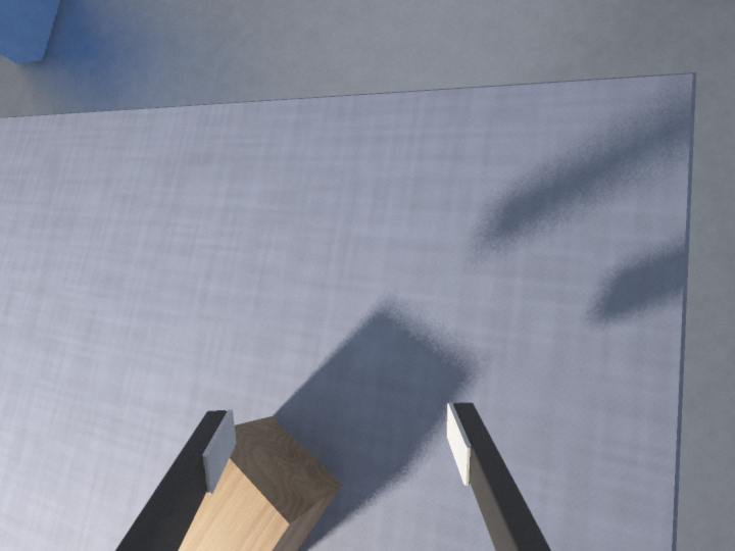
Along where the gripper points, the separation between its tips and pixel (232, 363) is 8 cm.
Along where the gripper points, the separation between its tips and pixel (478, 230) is 6 cm.
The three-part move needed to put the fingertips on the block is 3 cm left, 3 cm down and 0 cm forward.
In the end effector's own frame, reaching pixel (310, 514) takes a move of 1 cm left, 5 cm down and 2 cm forward.
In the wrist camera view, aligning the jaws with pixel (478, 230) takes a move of 6 cm right and 6 cm up.
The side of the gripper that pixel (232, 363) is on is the left.
